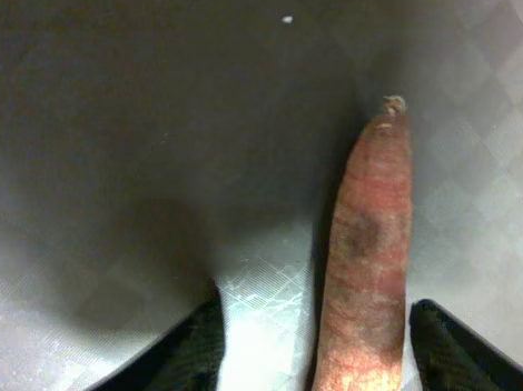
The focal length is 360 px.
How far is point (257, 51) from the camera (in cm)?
7.5
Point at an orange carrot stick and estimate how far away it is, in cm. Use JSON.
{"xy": [359, 361], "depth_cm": 8.4}
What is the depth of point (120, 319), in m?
0.089
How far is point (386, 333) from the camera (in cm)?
8.2
